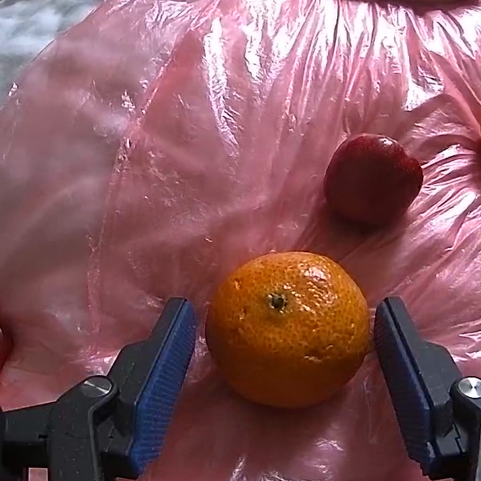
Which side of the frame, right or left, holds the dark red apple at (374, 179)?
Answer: Right
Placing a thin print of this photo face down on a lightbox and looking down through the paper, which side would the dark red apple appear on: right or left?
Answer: Left
